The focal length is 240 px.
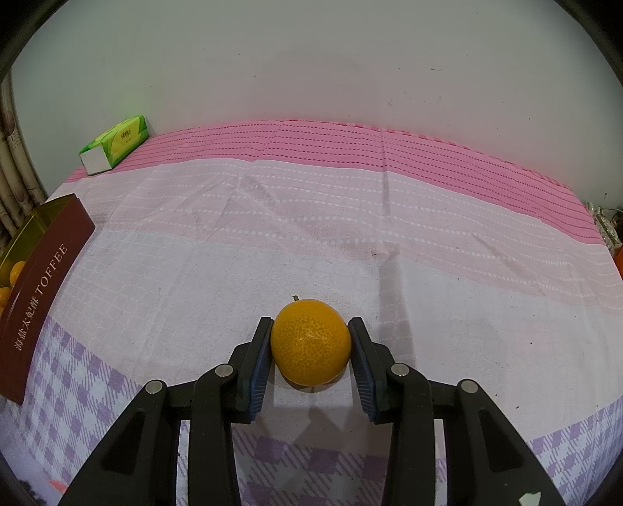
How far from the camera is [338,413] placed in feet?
0.319

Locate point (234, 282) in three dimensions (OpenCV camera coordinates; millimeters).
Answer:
(-47, 12, 146)

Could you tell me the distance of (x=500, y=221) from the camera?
0.617 ft

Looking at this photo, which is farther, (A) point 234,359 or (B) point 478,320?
(B) point 478,320

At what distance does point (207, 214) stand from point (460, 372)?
21.7cm

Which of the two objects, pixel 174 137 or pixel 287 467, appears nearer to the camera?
pixel 287 467

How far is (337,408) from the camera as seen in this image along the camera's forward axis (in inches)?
3.89

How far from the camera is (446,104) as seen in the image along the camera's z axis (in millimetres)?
259

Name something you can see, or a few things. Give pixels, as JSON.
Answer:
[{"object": "green tissue pack", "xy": [115, 143]}]

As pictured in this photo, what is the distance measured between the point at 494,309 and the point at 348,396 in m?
0.116

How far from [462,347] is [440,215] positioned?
121 millimetres

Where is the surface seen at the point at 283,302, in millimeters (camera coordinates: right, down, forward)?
(-15, 22, 137)

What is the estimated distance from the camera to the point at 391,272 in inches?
5.72

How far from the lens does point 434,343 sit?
115 millimetres

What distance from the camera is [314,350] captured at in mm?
90

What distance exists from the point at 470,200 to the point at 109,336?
343 mm

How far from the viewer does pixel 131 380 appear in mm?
99

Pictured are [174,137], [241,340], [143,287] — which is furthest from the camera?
[174,137]
